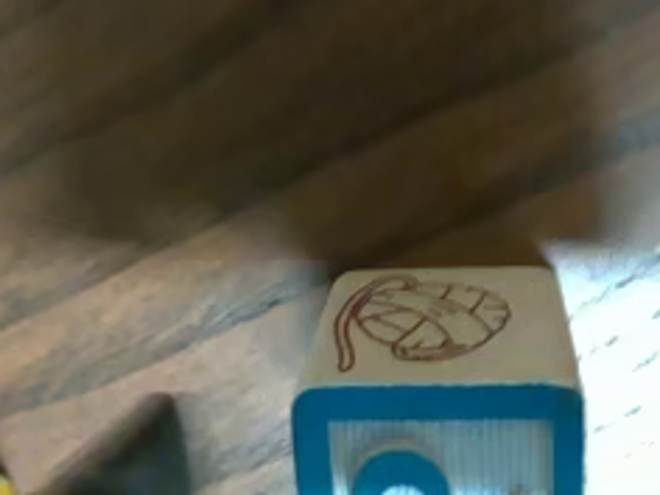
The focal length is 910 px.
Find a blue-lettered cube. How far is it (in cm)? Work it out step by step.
Location: (434, 418)
Endpoints: (295, 447), (583, 447)
Apparent size = 583 - 295 = 288 px
Real size ≈ 2.9 cm
Depth = focal length × real size / apparent size = 910 × 2.9 / 288 = 9.2 cm
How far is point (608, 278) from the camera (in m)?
0.119
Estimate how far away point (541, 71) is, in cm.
11.3
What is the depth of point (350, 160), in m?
0.116
